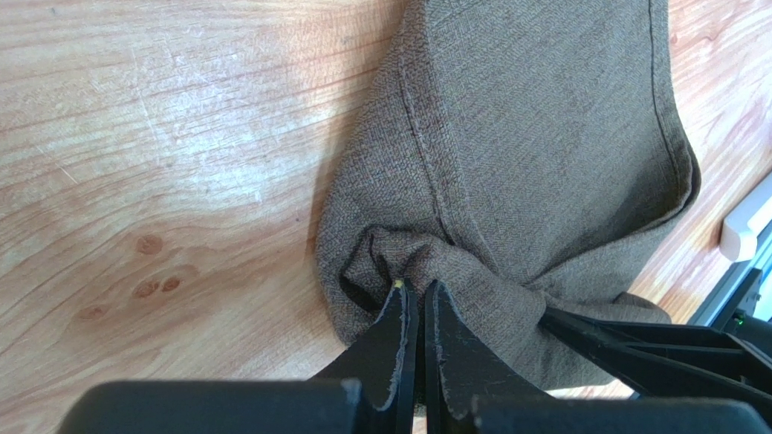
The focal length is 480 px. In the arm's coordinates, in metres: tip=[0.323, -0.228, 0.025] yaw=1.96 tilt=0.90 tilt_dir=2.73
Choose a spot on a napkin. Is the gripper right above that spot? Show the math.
Napkin: at (545, 127)
Where the gripper would land: (385, 276)
Gap right in the image ≈ 0.085 m
Gap up in the image ≈ 0.045 m
Image right, in the arm's axes = (cos(yaw), sin(yaw)) = (cos(1.96), sin(1.96)) = (-0.379, 0.925)
Image up, in the arm's axes = (-sin(yaw), cos(yaw)) = (-0.925, -0.379)
Move = gap right × image right + gap up × image up = 0.085 × (-0.379, 0.925) + 0.045 × (-0.925, -0.379) = (-0.074, 0.062) m
Target = tip + move = (0.323, -0.228) + (-0.074, 0.062) = (0.249, -0.166) m
Distance to move = √((-0.074)² + 0.062²) = 0.097 m
Lined up (within 0.02 m)? 0.097 ≥ 0.02, so no
